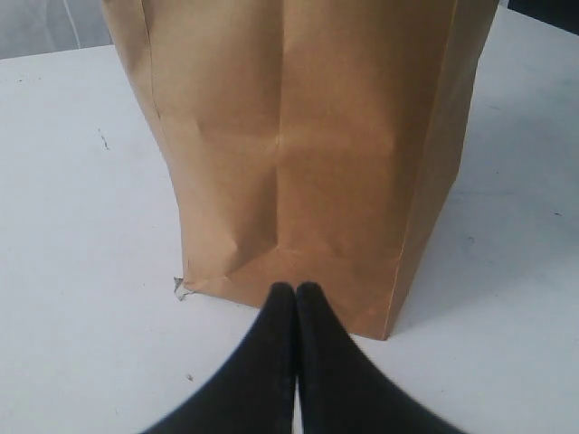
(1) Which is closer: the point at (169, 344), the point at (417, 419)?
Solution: The point at (417, 419)
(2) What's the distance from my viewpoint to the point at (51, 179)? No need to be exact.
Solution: 42 centimetres
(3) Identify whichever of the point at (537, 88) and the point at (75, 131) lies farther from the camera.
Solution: The point at (537, 88)
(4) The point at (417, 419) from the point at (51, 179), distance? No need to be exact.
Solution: 44 centimetres
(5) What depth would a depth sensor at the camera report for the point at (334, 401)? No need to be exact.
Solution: 7 centimetres
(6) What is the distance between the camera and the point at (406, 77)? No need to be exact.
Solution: 21 centimetres
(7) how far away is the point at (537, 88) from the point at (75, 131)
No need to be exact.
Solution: 59 centimetres
